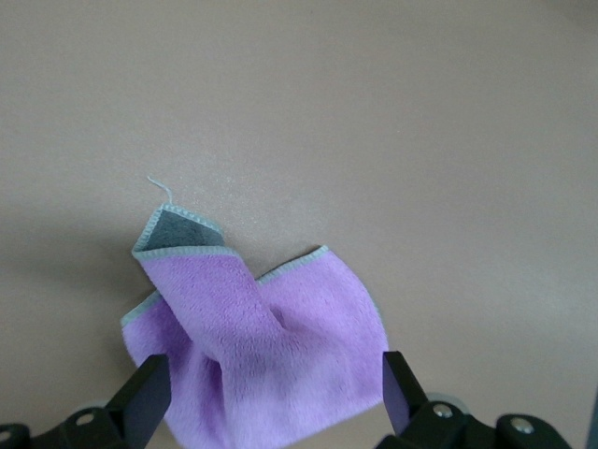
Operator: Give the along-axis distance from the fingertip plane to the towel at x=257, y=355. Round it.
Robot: about 5 centimeters
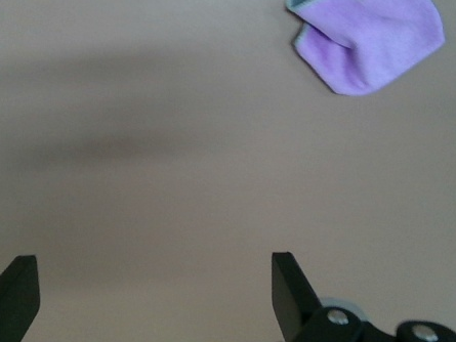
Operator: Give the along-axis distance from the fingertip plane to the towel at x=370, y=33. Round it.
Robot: about 30 centimeters
